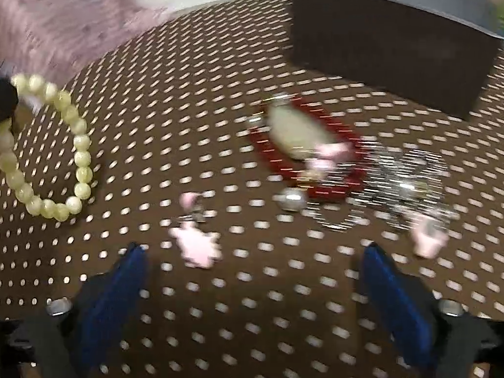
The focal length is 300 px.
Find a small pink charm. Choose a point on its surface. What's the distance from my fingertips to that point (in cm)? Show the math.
Where the fingertips would meet: at (256, 248), depth ≈ 12.9 cm
Small pink charm: at (198, 247), depth ≈ 13.9 cm
Ahead = object depth - fingertip depth = 13.9 - 12.9 = 1.0 cm
Right of the fingertips ≈ -2.8 cm
Down from the fingertips ≈ 0.3 cm
Straight-line distance = sqrt(ahead^2 + right^2 + down^2) = sqrt(1.0^2 + (-2.8)^2 + 0.3^2) = 3.0 cm
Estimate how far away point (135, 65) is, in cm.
24.5
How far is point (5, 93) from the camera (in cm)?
8.2
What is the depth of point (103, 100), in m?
0.22
